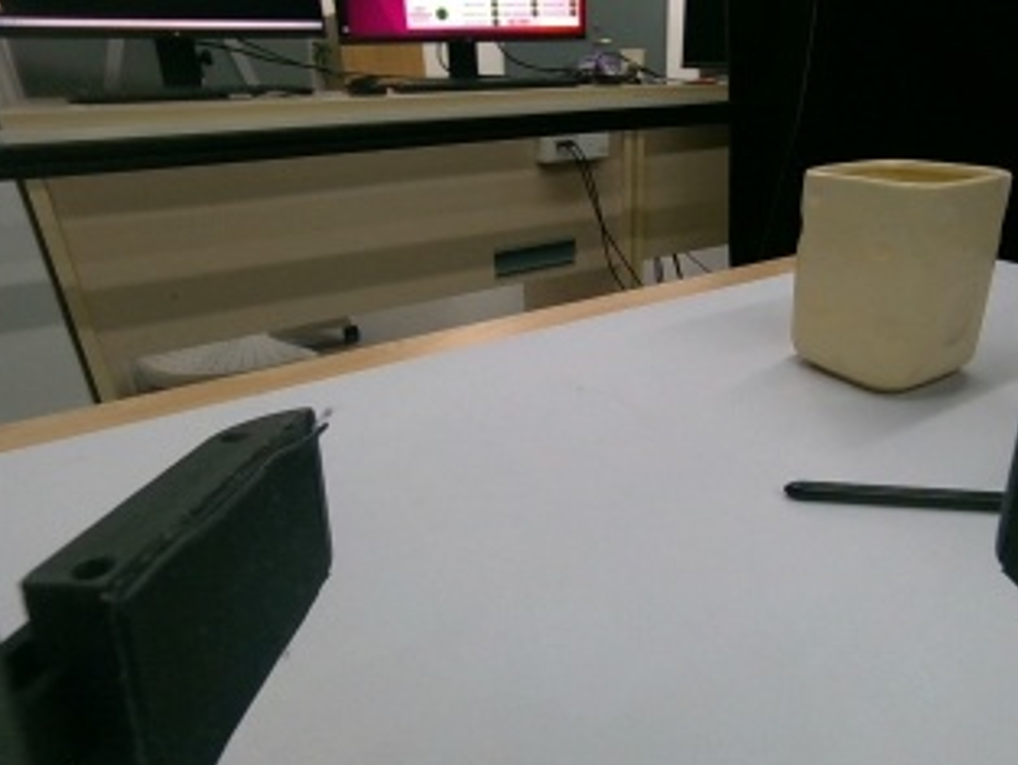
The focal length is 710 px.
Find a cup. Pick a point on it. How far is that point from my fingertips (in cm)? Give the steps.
Where the fingertips would meet: pixel (646, 436), depth ~ 11.4 cm
Cup: pixel (899, 216), depth ~ 33.4 cm
Forward = object depth - fingertip depth = 33.4 - 11.4 = 22.0 cm
Right of the fingertips ~ 13.8 cm
Down from the fingertips ~ -9.0 cm
Straight-line distance = sqrt(forward**2 + right**2 + down**2) = sqrt(22.0**2 + 13.8**2 + (-9.0)**2) = 27.5 cm
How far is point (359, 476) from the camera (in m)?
0.311
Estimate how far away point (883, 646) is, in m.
0.213
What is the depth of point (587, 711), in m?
0.194
